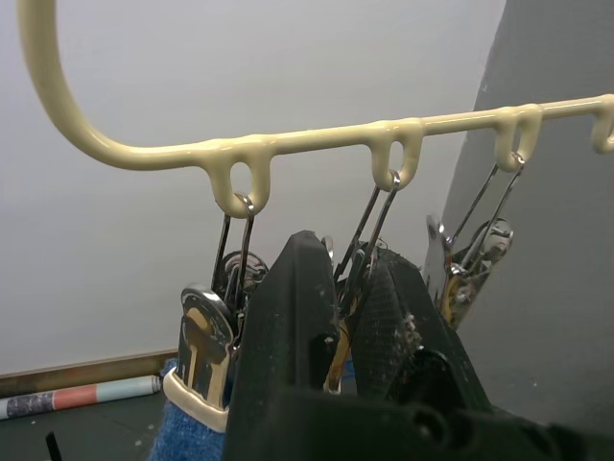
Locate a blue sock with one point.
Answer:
(187, 437)

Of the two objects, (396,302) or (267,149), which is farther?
(267,149)

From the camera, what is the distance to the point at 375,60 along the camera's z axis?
0.653 meters

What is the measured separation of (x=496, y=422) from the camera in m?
0.054

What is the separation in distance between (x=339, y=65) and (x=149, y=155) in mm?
612

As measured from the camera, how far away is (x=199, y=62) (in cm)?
57.4

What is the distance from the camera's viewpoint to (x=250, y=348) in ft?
0.218

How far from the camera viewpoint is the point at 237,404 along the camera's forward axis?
62 millimetres

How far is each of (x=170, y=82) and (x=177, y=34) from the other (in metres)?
0.069

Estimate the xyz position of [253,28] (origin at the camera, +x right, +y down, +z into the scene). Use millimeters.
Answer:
(-85, -311, 576)

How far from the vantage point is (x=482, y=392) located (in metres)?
0.063

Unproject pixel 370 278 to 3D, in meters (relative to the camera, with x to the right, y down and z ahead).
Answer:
(0.015, 0.011, 0.088)

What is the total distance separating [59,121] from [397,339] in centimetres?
8.9

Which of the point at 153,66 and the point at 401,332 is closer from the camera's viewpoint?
the point at 401,332

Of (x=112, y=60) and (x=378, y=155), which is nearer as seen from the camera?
(x=378, y=155)

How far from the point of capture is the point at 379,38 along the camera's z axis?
64.0cm

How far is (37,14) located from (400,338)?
0.312 ft

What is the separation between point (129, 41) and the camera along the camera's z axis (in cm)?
53.3
